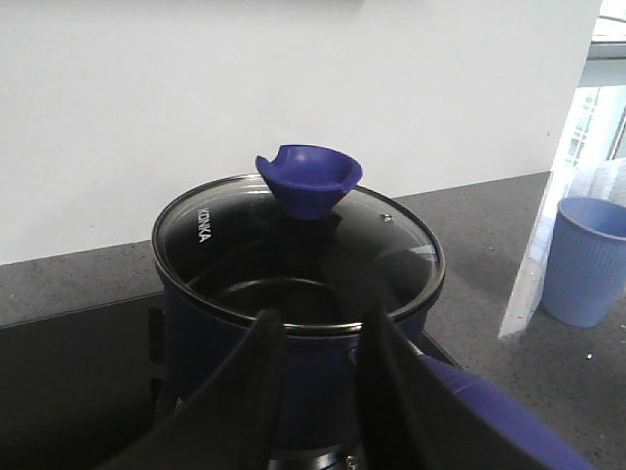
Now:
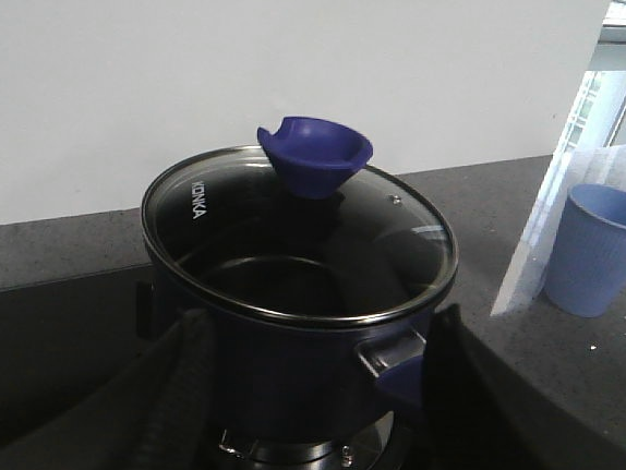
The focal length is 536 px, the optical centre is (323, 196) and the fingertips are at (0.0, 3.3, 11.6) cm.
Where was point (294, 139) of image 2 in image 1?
[290, 165]
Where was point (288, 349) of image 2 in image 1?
[289, 357]
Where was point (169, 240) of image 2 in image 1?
[179, 265]
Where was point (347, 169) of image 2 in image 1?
[338, 190]
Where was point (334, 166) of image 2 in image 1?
[326, 188]
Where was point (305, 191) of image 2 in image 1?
[301, 213]
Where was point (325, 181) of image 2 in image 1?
[318, 202]
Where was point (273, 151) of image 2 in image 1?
[270, 177]
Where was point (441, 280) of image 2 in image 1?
[428, 289]
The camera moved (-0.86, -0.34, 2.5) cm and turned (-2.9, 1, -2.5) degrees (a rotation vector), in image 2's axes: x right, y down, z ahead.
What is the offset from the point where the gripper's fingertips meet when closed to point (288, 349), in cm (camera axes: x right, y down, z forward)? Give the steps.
Match in image 1: (289, 357)
Lens distortion: small
With the camera's turn undone = (289, 357) rotated by (2.9, -1, 2.5) degrees = (274, 326)
Shift in y = 326 − 349 = -23 px
Pixels from centre = 326 − 196 = 130 px
Depth = (focal length × move down − pixels from centre × move ahead) ÷ shift = (536 × (-0.34) − 130 × 2.5) ÷ (-23) = (-182.24 − 325) ÷ (-23) = -507.24 ÷ (-23) = 22.1 cm
Right of the camera = (x − centre x) × depth ÷ focal length = (288 − 323) × 22.1 ÷ 536 = -1.4 cm
Down from the camera = (y − centre y) × depth ÷ focal length = (349 − 196) × 22.1 ÷ 536 = 6.3 cm
From the fingertips = (right, down, depth) − fingertips = (-1.4, 6.3, 22.1) − (0.0, 3.3, 11.6) = (-1.4, 3.0, 10.5) cm
Between the fingers? no
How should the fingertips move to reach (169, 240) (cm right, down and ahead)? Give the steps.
Match in image 1: (179, 265)
Lens distortion: small
With the camera's turn undone = (179, 265) rotated by (2.9, -1, 2.5) degrees = (167, 231)
Shift in y = 231 − 240 = -9 px, too small to triangulate
Estimated depth ≈ 25.4 cm
Right of the camera = (x − centre x) × depth ÷ focal length = (169 − 323) × 25.4 ÷ 536 = -7.3 cm
Down from the camera = (y − centre y) × depth ÷ focal length = (240 − 196) × 25.4 ÷ 536 = 2.1 cm
From the fingertips = (right, down, depth) − fingertips = (-7.3, 2.1, 25.4) − (0.0, 3.3, 11.6) = (-7.3, -1.2, 13.8) cm
Between the fingers? no
